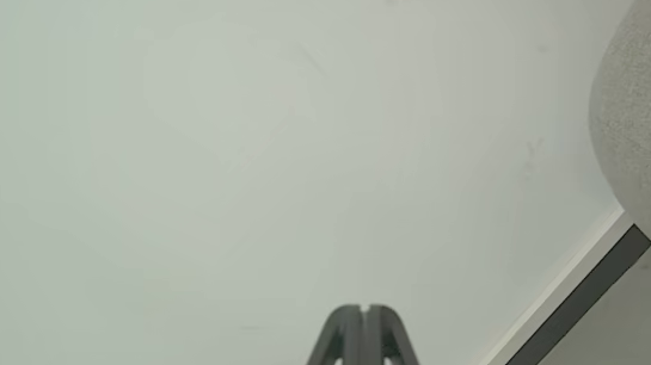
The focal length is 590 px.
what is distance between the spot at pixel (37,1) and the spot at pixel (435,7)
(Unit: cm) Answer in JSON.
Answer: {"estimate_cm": 38.6}
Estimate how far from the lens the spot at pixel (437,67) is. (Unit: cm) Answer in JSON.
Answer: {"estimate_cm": 63.6}
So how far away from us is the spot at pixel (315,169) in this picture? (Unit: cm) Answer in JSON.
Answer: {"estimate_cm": 66.8}
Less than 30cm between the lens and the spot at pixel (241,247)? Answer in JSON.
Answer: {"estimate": false}
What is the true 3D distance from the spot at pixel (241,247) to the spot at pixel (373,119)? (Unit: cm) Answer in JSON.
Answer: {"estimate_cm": 21.3}
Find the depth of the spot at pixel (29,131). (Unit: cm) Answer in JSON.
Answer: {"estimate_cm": 65.1}
